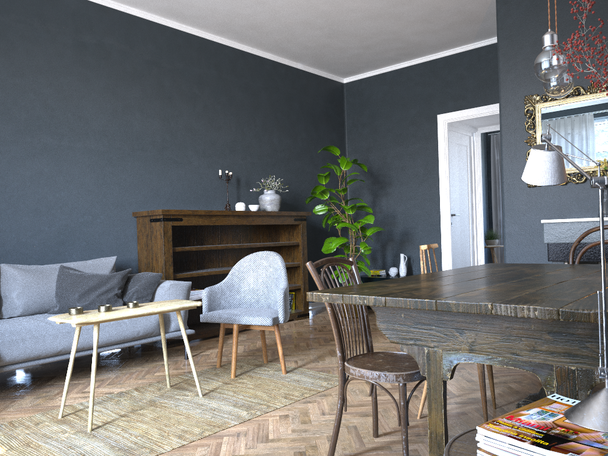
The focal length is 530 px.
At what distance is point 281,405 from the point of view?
2.84 m

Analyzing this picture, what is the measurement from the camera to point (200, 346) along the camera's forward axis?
14.7 ft

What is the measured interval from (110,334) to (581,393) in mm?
2900

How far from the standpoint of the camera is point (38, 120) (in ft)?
13.4

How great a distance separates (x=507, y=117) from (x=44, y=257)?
4.00 meters

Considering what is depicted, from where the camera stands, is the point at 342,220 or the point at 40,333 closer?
the point at 40,333

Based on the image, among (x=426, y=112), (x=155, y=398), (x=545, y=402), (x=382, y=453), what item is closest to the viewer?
(x=545, y=402)

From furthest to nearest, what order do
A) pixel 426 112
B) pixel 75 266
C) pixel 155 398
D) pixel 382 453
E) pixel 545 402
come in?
pixel 426 112 → pixel 75 266 → pixel 155 398 → pixel 382 453 → pixel 545 402

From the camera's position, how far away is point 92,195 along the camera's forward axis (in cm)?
441

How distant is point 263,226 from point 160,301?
276 centimetres

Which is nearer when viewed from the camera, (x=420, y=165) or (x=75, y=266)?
(x=75, y=266)

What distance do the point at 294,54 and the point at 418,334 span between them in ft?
16.4

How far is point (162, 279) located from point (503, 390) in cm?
280

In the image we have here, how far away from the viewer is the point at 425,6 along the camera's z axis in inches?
193

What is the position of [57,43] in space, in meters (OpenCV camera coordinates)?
(-1.97, -1.55, 4.21)

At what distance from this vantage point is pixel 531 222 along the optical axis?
4.45 m

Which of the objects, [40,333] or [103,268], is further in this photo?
[103,268]

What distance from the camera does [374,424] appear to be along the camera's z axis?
7.67 feet

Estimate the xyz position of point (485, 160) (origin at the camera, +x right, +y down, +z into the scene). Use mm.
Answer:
(3677, -1536, 10671)

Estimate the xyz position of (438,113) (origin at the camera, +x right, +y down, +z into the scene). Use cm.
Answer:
(159, -145, 621)

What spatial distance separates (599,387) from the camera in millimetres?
2983

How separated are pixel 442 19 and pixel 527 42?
3.44 ft

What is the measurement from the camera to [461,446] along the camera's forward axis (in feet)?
3.74
